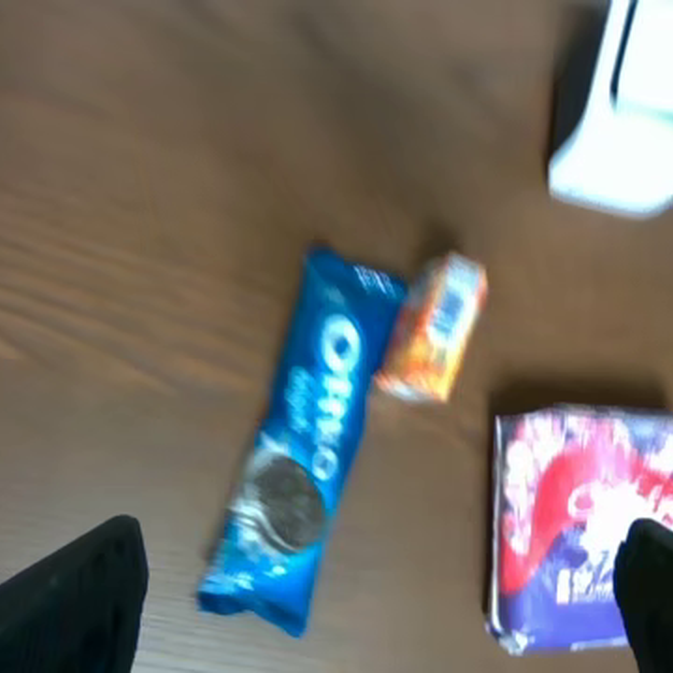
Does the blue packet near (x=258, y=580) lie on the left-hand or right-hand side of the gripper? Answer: Left
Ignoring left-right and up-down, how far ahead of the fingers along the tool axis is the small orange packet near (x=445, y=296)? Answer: ~22.7 cm
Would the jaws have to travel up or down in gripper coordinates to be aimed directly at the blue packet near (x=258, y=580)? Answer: Down
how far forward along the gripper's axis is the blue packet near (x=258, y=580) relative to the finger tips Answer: ~14.6 cm
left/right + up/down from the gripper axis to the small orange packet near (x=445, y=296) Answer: Right: 3.6 cm, then down: 5.0 cm
